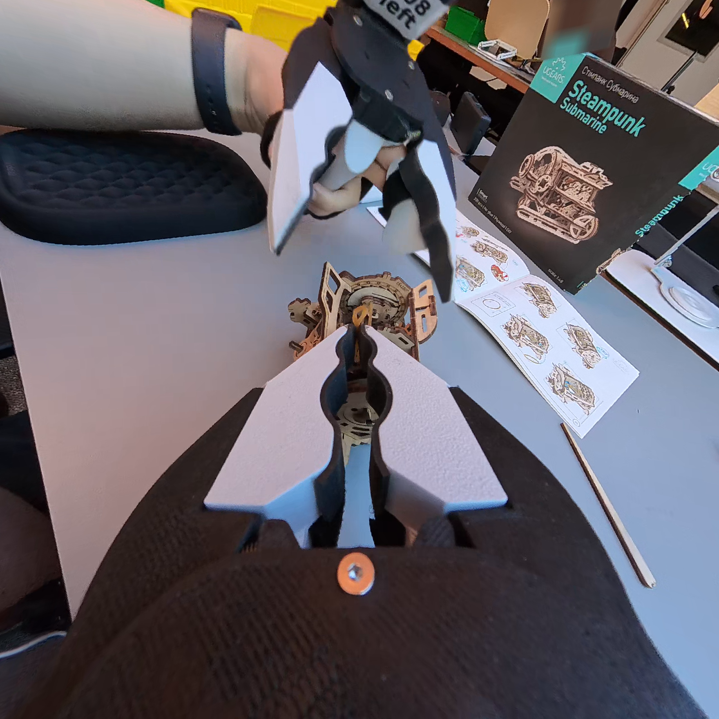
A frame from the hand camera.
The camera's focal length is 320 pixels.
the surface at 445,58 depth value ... 188 centimeters.
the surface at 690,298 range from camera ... 44 centimeters.
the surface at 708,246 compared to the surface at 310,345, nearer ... The surface at 310,345.
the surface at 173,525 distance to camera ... 6 centimeters.
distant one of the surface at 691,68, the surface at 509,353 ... The surface at 691,68.
